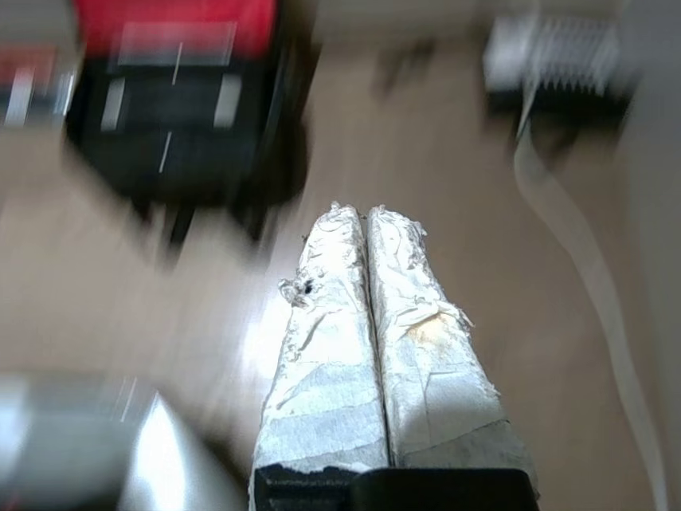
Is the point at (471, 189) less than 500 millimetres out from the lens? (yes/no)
No.

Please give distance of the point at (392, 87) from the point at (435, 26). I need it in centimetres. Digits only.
11.8

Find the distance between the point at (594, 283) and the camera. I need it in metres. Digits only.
0.776

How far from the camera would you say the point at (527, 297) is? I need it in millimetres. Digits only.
773

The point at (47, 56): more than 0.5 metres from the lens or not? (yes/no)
Yes.

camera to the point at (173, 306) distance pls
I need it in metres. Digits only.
0.786

